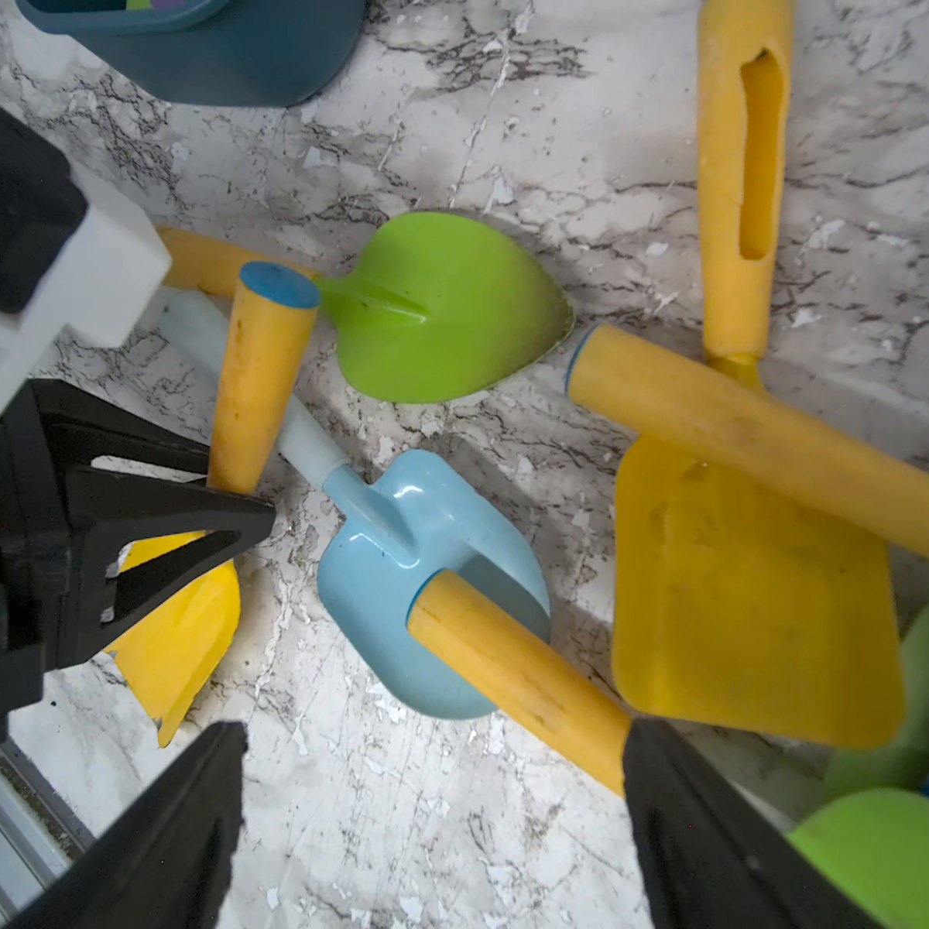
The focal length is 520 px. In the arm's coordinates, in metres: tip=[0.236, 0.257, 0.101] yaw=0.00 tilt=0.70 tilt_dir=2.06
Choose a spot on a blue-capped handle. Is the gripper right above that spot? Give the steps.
Blue-capped handle: at (258, 379)
Going straight down, the gripper lands at: (508, 672)
Gap right in the picture ≈ -0.070 m
Gap up in the picture ≈ 0.083 m
Picture right, in the arm's axes = (cos(yaw), sin(yaw)) = (cos(0.00), sin(0.00)) = (1.000, 0.000)
Picture up, in the arm's axes = (-sin(yaw), cos(yaw)) = (0.000, 1.000)
Move = gap right × picture right + gap up × picture up = -0.070 × (1.000, 0.000) + 0.083 × (0.000, 1.000) = (-0.070, 0.083) m
Goal = tip + move = (0.236, 0.257) + (-0.070, 0.083) = (0.166, 0.340) m
Length of the move = √((-0.070)² + 0.083²) = 0.109 m
Lined up (within 0.02 m)? 0.109 ≥ 0.02, so no
